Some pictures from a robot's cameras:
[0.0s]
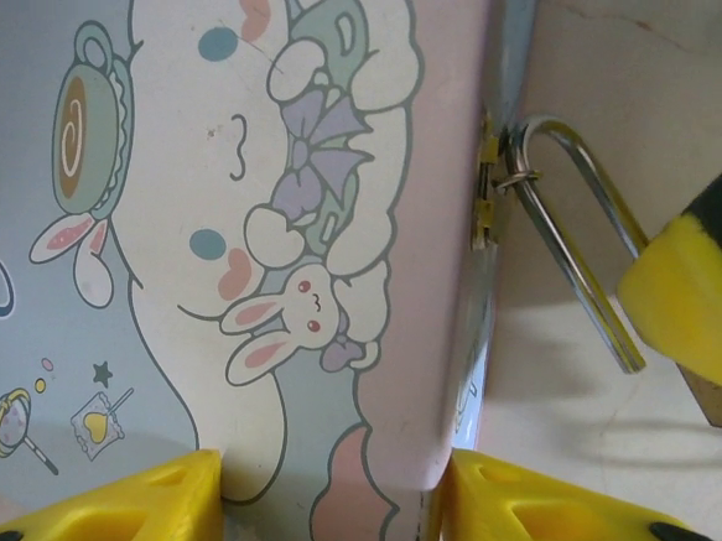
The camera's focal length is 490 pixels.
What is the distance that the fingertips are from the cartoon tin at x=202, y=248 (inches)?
2.0
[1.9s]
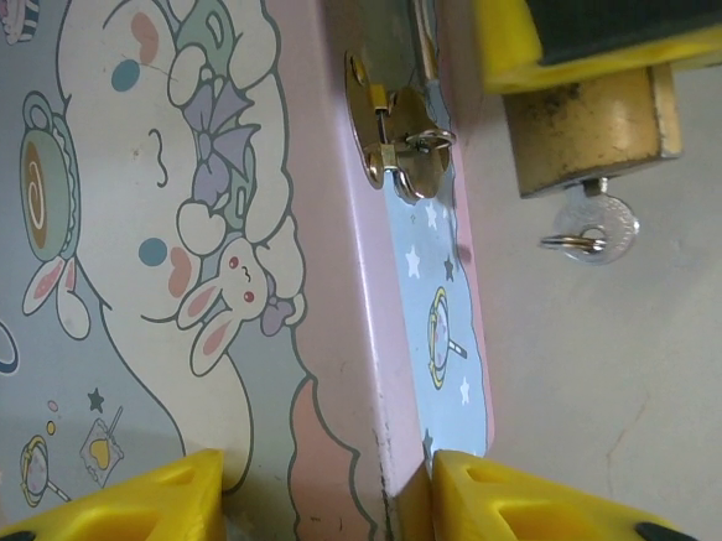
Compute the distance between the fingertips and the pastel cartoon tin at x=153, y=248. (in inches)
2.2
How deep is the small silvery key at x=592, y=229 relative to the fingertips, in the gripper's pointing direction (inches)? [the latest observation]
1.7
